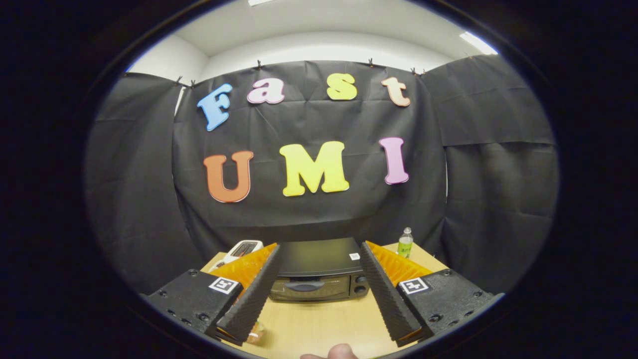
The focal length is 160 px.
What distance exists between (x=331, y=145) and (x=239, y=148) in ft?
1.65

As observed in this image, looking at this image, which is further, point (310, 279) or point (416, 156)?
point (416, 156)

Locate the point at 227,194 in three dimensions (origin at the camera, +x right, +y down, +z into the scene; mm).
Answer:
(-513, 74, 745)

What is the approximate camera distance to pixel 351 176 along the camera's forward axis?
0.86 meters

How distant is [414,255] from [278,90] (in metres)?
1.29

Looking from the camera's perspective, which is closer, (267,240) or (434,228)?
(267,240)

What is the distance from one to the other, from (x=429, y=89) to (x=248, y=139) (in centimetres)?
142.1

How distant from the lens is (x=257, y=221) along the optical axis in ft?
2.52

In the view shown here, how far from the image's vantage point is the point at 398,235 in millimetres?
893

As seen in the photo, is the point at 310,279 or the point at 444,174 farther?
the point at 444,174

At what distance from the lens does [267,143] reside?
0.80m

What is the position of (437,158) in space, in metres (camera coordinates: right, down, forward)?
(0.812, -0.194, 0.914)

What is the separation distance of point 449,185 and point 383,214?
1.973 ft

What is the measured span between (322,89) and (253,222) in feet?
3.25

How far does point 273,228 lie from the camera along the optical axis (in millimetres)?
778

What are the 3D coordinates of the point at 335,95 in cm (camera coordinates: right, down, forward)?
(7.5, -61.6, 86.4)

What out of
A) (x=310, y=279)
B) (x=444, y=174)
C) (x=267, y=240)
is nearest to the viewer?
(x=310, y=279)

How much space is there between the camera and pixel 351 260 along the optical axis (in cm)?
43.4

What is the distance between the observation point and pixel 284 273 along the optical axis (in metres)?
0.37

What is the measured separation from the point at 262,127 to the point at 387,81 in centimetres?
98.2

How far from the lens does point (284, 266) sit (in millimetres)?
411

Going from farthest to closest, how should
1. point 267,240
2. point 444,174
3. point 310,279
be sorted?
point 444,174 > point 267,240 > point 310,279

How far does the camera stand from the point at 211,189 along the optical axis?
728 millimetres
